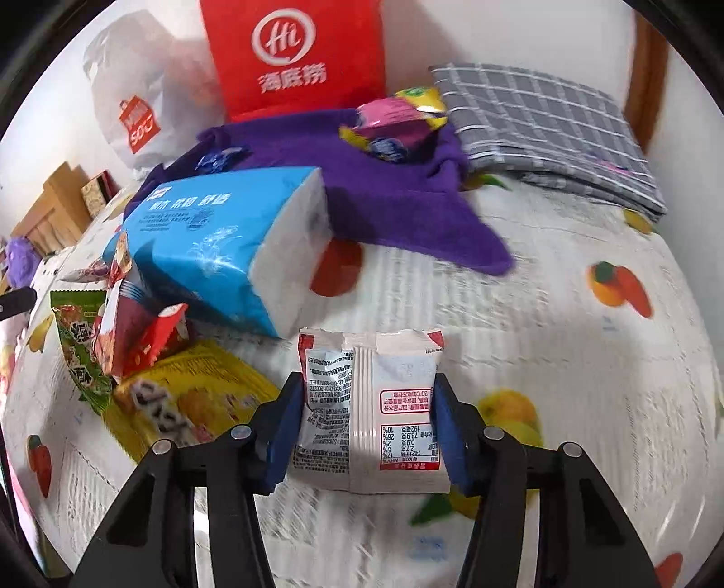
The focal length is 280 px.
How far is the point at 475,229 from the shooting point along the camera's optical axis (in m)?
0.156

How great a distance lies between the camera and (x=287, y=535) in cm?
8.7

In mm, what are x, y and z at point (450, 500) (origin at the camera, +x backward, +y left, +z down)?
(-94, -35, 82)

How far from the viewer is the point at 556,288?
15.4cm

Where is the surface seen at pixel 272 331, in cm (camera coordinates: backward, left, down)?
(-14.0, 5.0, 1.2)

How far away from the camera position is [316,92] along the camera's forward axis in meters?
0.274

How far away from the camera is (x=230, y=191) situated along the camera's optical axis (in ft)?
0.438

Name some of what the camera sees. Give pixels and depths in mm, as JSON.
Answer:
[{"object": "white snack packet", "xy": [369, 407], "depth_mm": 101}]

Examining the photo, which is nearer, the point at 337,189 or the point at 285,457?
the point at 285,457

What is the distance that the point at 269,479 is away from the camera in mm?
64

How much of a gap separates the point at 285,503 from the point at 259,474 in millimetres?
52

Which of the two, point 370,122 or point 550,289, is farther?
point 370,122

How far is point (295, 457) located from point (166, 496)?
5.5cm

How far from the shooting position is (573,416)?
0.356 feet

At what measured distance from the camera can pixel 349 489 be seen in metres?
0.094

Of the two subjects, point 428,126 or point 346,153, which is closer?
point 428,126

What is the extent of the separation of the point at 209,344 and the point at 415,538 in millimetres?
140

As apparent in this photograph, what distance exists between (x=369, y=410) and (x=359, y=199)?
0.124 m
